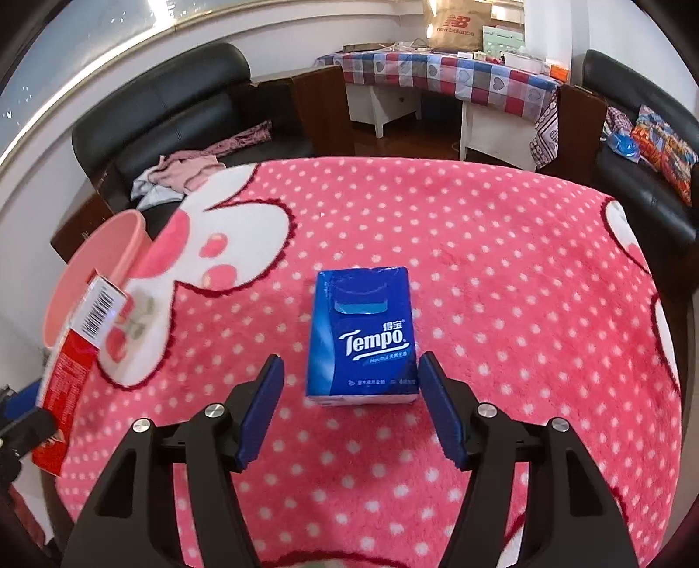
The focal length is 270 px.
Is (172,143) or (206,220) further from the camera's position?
(172,143)

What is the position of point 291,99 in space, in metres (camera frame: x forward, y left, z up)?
(0.592, 0.162, 0.515)

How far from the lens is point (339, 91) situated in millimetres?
642

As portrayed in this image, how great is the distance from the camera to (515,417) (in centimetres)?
11.6

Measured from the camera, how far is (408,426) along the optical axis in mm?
125

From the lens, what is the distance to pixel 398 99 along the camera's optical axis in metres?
1.31

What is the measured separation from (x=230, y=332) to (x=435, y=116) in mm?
1903

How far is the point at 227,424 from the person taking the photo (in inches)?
2.77

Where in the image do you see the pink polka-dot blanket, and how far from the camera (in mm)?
[502, 271], 171 mm

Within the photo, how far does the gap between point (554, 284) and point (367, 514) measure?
0.19 metres

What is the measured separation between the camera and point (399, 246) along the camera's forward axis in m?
0.20

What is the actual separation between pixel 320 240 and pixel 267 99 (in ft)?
2.46

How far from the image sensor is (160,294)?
20.4 cm

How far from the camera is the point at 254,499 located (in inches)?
4.22

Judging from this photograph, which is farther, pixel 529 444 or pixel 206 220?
pixel 206 220

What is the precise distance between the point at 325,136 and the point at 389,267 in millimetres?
727

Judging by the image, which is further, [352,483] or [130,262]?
[130,262]

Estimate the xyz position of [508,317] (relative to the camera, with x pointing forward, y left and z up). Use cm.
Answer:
(15.1, -10.1, -1.9)
